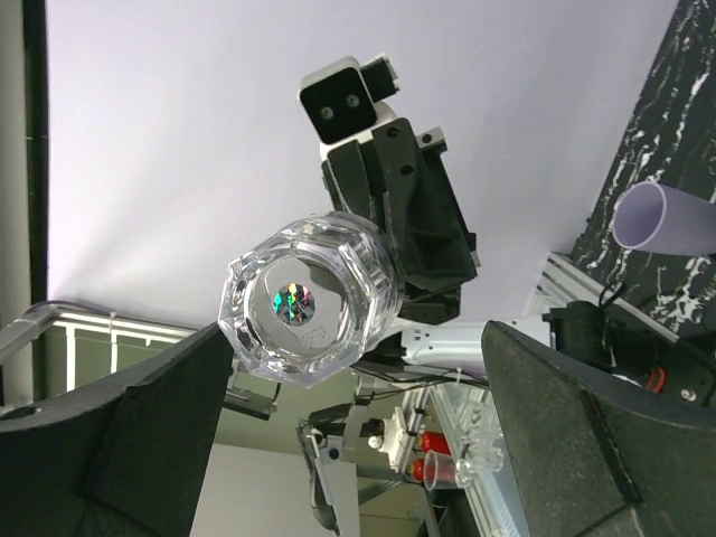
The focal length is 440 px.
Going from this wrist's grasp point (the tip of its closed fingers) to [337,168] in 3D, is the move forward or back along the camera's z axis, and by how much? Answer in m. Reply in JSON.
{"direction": "forward", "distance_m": 0.106}

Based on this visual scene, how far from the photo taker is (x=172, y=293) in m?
0.832

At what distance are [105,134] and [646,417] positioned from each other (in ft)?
2.762

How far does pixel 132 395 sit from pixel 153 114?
751 millimetres

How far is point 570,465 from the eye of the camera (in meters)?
0.086

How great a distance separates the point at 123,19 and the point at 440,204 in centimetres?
67.6

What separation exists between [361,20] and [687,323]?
626mm

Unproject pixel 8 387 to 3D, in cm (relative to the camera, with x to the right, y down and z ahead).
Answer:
(-191.3, 61.8, 234.0)

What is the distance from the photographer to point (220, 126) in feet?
2.384

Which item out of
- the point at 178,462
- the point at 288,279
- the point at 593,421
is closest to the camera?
the point at 593,421

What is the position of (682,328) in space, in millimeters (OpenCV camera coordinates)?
(395, 68, 533)

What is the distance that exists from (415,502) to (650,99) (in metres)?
2.955

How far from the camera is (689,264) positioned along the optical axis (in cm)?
53.9

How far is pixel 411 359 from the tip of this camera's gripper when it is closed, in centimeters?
46.4

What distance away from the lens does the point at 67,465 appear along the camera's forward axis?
65 mm

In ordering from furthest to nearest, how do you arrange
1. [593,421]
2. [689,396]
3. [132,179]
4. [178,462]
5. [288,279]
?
1. [132,179]
2. [689,396]
3. [288,279]
4. [178,462]
5. [593,421]

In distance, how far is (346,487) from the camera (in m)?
2.575

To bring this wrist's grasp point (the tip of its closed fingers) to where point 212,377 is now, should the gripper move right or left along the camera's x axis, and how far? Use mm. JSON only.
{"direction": "left", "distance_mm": 42}

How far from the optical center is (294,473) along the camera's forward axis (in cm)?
263.4

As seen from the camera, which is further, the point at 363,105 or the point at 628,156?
the point at 628,156

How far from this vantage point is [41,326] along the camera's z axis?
775 millimetres

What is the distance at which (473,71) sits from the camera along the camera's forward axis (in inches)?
28.42

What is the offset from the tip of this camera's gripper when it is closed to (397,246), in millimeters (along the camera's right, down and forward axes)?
(17, -31, 38)

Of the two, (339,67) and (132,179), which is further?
(132,179)

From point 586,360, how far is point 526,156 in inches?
16.29

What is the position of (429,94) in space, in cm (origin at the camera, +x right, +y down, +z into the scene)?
(11.1, -30.0, 73.1)

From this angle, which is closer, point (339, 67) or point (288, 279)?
point (288, 279)
